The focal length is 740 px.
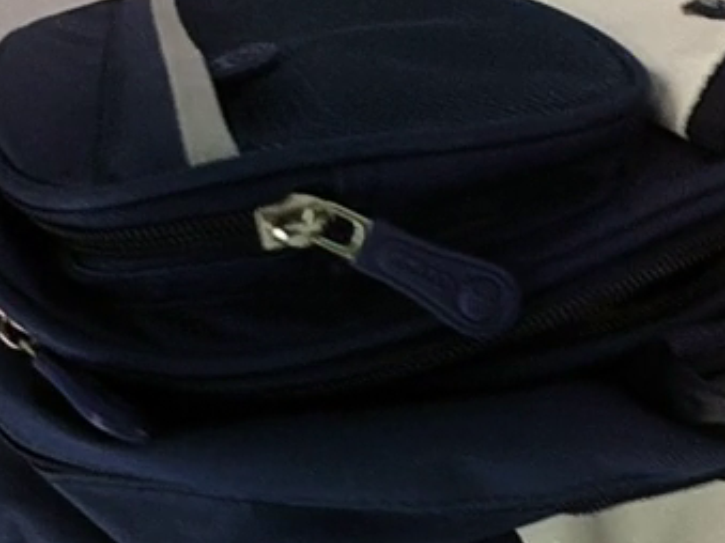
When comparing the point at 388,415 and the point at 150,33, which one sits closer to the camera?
the point at 388,415

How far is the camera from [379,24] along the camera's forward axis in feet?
0.624

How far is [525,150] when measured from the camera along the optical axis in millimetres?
139

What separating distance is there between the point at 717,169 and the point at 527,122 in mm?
46

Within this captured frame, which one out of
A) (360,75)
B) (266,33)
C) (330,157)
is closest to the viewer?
(330,157)

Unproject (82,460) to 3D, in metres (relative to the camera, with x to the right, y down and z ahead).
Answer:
(-0.055, 0.036, 0.134)

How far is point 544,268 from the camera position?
0.454 feet

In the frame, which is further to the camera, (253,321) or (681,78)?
(681,78)

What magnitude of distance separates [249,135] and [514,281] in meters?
0.058

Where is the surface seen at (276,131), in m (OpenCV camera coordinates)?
(-0.017, -0.028, 0.144)

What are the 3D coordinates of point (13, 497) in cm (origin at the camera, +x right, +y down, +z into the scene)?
(-9.1, 5.6, 17.1)

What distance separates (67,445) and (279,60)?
0.324 feet

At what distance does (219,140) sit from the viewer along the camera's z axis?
0.138m

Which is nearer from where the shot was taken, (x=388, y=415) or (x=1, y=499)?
(x=388, y=415)

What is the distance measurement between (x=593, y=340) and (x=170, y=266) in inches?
3.26

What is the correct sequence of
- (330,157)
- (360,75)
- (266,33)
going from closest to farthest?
(330,157) < (360,75) < (266,33)

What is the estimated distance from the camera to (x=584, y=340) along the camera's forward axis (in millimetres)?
141

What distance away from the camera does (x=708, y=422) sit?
12.3 centimetres

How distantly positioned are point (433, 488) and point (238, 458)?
36 millimetres

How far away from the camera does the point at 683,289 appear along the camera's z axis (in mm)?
140

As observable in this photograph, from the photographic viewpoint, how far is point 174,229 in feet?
0.421

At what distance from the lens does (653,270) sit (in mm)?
138

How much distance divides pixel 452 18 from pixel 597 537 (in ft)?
0.547
